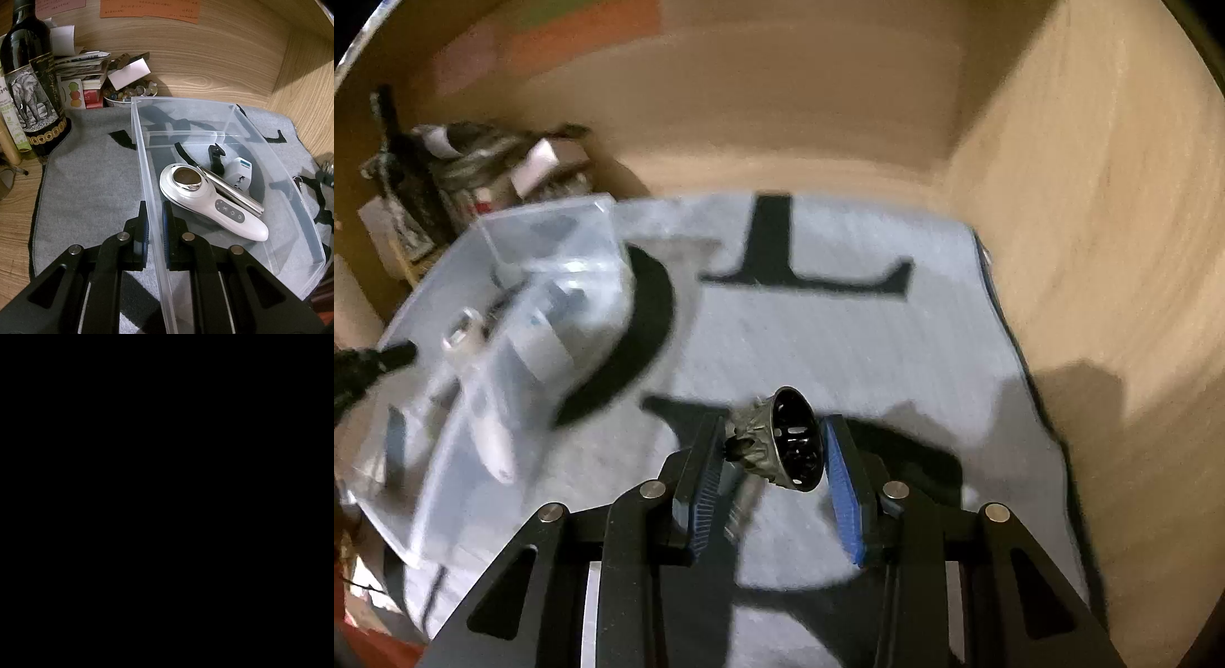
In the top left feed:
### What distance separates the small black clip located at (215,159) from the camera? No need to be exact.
22 centimetres

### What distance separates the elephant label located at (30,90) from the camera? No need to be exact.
11 centimetres

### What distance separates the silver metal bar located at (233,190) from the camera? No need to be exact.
17 centimetres

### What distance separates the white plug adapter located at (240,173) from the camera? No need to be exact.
18 centimetres

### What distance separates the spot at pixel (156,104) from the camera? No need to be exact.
19 centimetres

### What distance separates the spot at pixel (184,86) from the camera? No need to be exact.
36 centimetres

